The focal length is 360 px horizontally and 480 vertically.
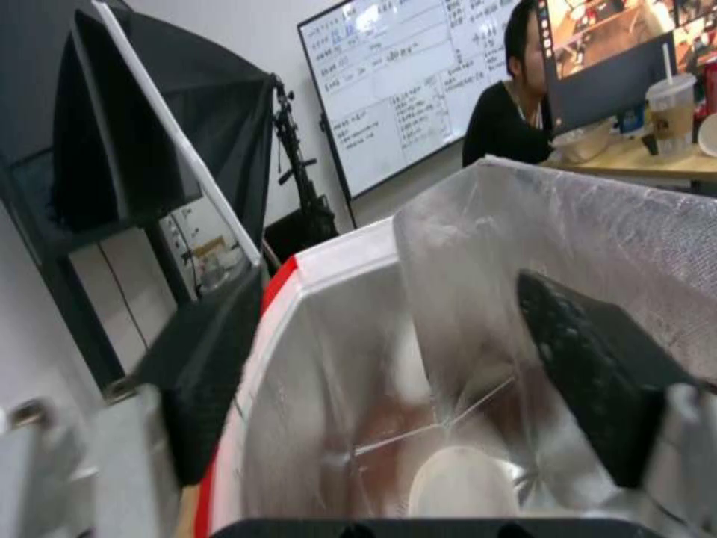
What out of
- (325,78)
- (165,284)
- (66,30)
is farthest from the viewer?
(325,78)

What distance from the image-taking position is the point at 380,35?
2.26 metres

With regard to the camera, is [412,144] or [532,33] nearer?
[532,33]

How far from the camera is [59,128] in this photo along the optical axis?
2.458 feet

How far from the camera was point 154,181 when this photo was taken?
1.05 metres

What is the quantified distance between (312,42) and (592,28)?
162.3 centimetres

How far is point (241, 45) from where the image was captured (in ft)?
7.48

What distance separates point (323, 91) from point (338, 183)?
471mm

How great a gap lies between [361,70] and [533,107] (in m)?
1.19

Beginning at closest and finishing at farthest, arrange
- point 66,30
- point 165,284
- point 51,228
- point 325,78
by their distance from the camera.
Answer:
point 51,228
point 66,30
point 165,284
point 325,78

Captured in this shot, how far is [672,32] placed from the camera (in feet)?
3.06

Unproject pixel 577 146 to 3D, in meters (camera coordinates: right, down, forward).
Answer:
(0.697, -0.287, 1.141)

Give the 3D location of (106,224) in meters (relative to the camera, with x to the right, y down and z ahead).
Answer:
(-0.580, -0.072, 0.819)

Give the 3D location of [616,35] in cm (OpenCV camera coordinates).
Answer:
(71.8, -48.4, 99.5)

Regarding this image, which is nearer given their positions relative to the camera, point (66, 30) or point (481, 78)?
point (66, 30)

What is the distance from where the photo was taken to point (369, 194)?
2607 mm

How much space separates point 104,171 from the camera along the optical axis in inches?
33.48

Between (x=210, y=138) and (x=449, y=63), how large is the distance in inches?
69.74

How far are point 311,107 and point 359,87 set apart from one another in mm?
342

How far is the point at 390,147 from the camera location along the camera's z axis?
2.40 meters

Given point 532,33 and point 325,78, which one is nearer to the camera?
point 532,33

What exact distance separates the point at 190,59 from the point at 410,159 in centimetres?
157.4

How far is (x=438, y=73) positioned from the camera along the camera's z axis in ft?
7.75
